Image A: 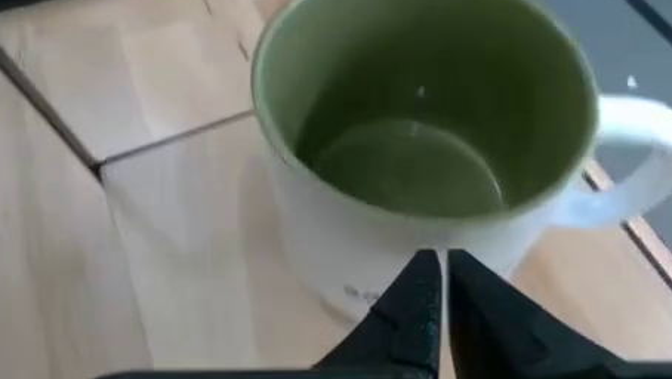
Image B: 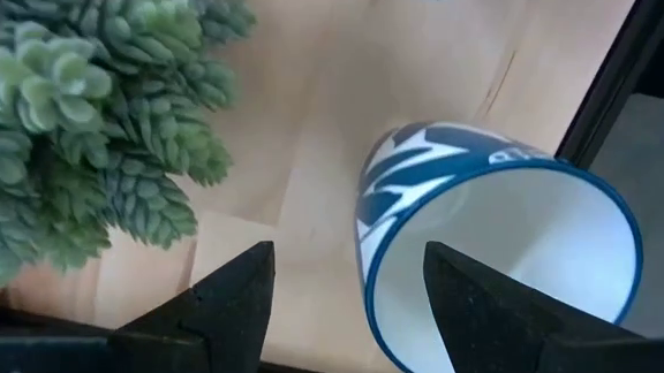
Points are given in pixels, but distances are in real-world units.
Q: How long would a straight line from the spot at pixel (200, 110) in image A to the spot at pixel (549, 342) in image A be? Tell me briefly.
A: Around 26.8 centimeters, point to point.
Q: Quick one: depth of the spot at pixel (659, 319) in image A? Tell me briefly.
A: It's about 17.9 centimeters away.
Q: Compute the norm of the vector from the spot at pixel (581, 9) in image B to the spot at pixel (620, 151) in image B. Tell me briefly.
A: My estimate is 8.3 centimeters.
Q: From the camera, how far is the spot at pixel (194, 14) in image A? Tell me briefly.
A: Close to 33.8 centimeters.
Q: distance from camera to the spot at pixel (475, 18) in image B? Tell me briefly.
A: The depth is 18.7 centimeters.
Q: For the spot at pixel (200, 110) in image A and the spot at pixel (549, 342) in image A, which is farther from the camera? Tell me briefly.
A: The spot at pixel (200, 110) in image A is further.
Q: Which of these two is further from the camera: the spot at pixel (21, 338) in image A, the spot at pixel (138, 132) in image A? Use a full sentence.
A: The spot at pixel (138, 132) in image A is the more distant one.
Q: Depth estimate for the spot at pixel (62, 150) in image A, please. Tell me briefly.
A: It's 28.6 centimeters away.
